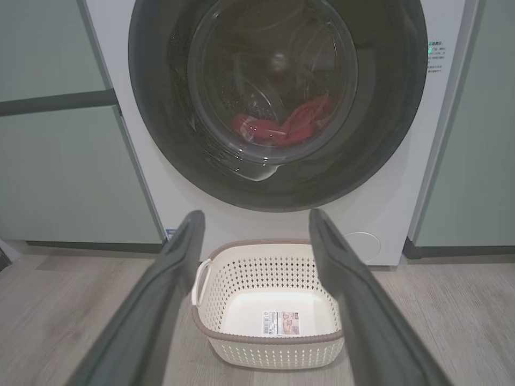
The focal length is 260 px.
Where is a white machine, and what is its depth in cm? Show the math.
Pixel: (280, 91)
Edge pixels: (128, 132), (434, 132)
Size in pixels = 434 - 128 = 306 px
Actual size ≈ 62.2 cm
Distance from the camera = focal length × actual size / size in pixels = 260 × 62.2 / 306 = 52.8 cm
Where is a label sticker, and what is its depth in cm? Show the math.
Pixel: (280, 320)
Edge pixels: (262, 324), (299, 324)
Size in pixels = 299 - 262 = 37 px
Actual size ≈ 8.7 cm
Distance from the camera = focal length × actual size / size in pixels = 260 × 8.7 / 37 = 61.1 cm
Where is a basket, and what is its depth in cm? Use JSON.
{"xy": [263, 298], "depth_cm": 68.1}
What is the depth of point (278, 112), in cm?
61.5
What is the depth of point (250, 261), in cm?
66.2
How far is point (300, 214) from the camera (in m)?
0.633
